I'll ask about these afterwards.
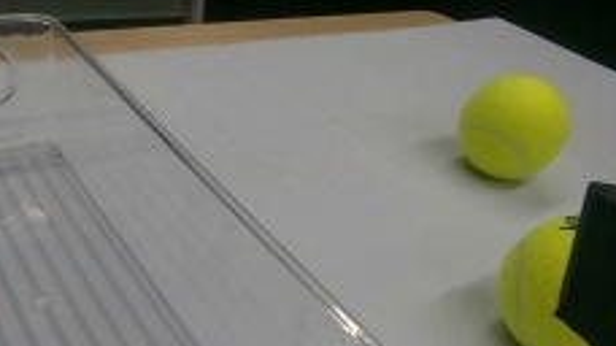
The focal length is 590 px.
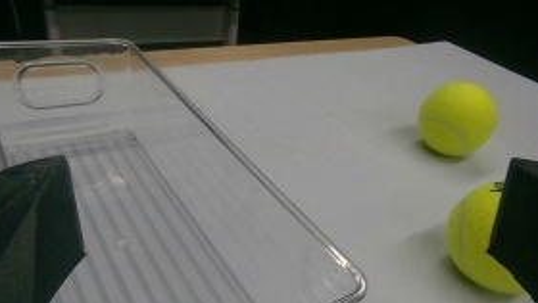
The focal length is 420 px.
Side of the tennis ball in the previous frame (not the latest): right.
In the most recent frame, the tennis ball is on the right.
